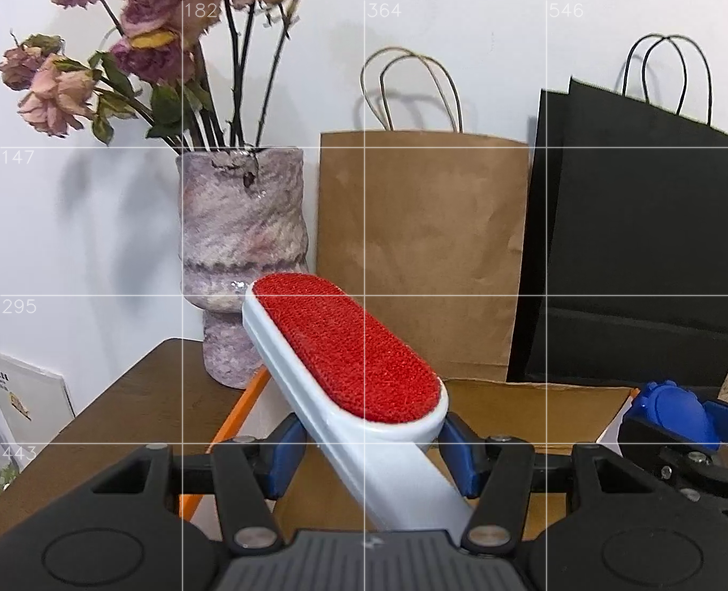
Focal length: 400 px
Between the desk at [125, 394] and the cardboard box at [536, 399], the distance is 415 mm.
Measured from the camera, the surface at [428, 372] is 149 mm away.
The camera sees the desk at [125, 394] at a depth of 372 mm.
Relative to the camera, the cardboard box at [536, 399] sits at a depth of 310 mm.
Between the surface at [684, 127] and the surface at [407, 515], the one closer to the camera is the surface at [407, 515].
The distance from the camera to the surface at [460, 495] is 101 mm.
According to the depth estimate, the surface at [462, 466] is 110 mm from the camera.
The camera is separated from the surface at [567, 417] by 313 mm.
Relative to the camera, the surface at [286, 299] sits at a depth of 182 mm.
